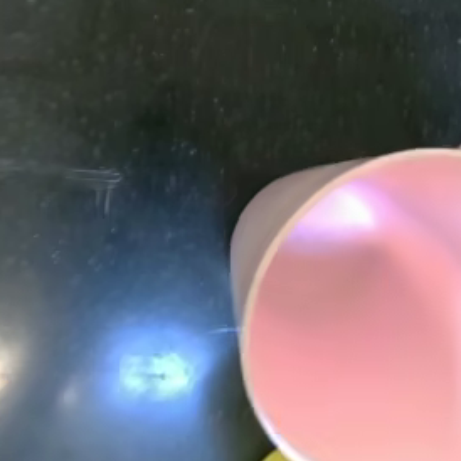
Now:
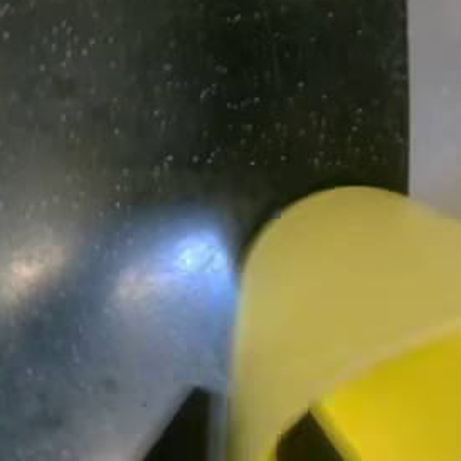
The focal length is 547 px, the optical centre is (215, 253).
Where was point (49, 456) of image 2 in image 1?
out of view
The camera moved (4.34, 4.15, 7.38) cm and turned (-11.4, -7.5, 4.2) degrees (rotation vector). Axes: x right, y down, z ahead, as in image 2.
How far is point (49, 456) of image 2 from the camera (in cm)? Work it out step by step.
Match in image 1: out of view, so can't triangulate
Estimated depth ≈ 16.9 cm
